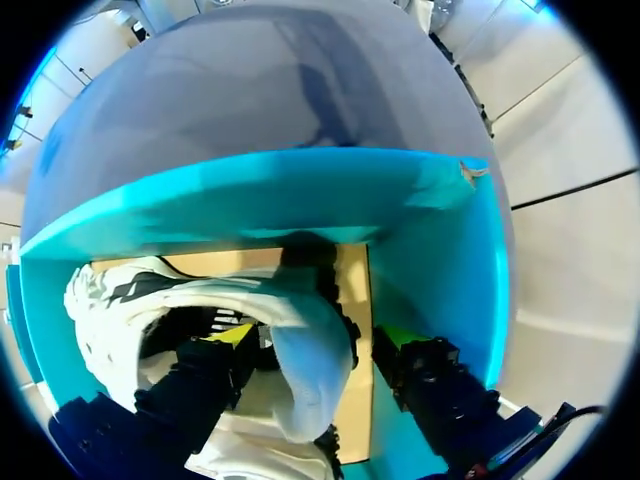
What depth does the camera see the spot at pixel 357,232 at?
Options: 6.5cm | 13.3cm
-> 13.3cm
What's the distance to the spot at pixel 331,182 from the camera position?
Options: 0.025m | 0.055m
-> 0.055m
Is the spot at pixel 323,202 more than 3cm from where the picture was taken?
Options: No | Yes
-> Yes
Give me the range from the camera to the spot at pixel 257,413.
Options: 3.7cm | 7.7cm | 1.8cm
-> 7.7cm
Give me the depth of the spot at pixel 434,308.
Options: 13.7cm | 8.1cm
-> 8.1cm
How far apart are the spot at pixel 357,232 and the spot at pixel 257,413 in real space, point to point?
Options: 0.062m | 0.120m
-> 0.120m
